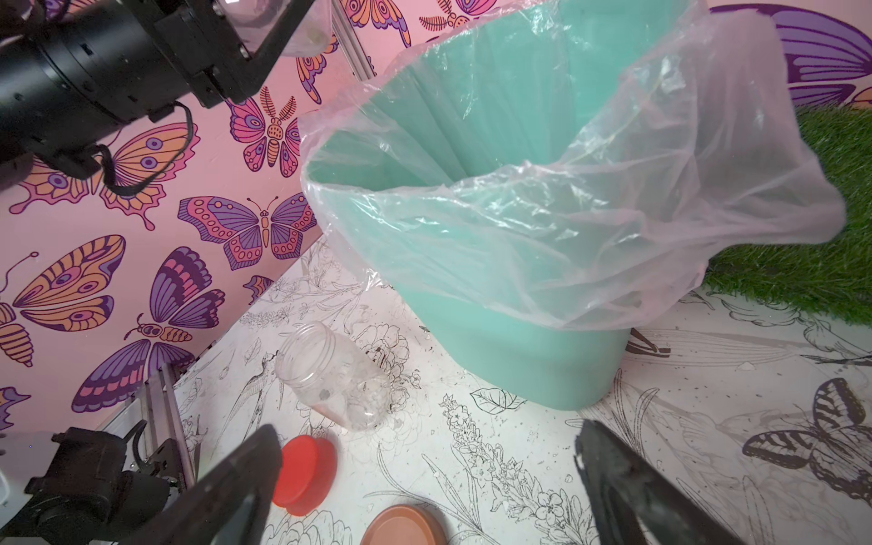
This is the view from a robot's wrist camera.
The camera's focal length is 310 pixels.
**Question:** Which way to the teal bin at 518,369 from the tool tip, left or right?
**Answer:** Right for the teal bin at 518,369.

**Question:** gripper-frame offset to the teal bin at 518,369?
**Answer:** It's 0.073 meters right, 0.095 meters down and 0.129 meters forward in the gripper's frame.

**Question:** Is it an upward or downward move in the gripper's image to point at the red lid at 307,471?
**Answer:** Down in the wrist-cam view.

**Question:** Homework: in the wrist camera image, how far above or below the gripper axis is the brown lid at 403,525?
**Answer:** 0.225 meters down in the tool frame.

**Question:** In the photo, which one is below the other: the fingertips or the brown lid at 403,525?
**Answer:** The brown lid at 403,525 appears below the fingertips in the photo.

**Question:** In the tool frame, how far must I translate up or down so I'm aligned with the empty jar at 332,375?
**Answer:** You'd move 0.131 meters down.

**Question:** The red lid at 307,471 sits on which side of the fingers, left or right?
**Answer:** left

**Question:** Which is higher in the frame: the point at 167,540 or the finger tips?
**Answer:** In the frame, the finger tips appear higher than the point at 167,540.

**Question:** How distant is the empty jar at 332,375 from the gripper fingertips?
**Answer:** 0.226 meters from the fingertips.

